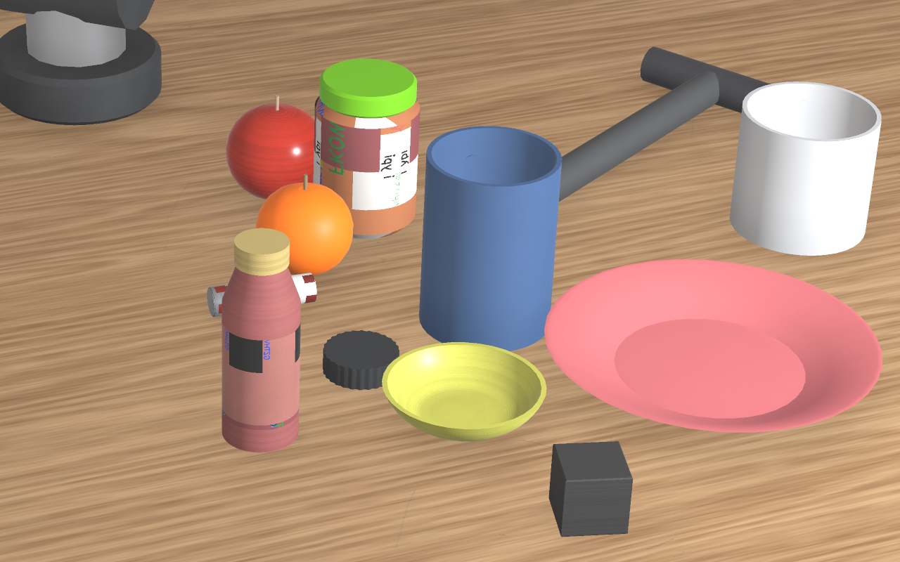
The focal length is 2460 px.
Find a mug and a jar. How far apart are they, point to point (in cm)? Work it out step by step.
Mug: at (804, 173), depth: about 157.2 cm
Jar: at (369, 142), depth: about 155.3 cm
Offset in the image plane: about 27.8 cm
Depth offset = 157.2 - 155.3 = 1.9 cm
Straight-line distance = sqrt(offset in the image plane^2 + depth offset^2) = sqrt(27.8^2 + 1.9^2) = 27.9 cm
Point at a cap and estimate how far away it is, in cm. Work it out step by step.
Position in the image: (358, 359)
Edges: (323, 360), (393, 360)
Apparent size = 393 - 323 = 70 px
Real size: about 4.1 cm
Depth = focal length * real size / apparent size = 2460 * 4.1 / 70 = 144.1 cm
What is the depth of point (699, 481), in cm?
136.5
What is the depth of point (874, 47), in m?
1.901
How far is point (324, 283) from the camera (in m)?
1.540
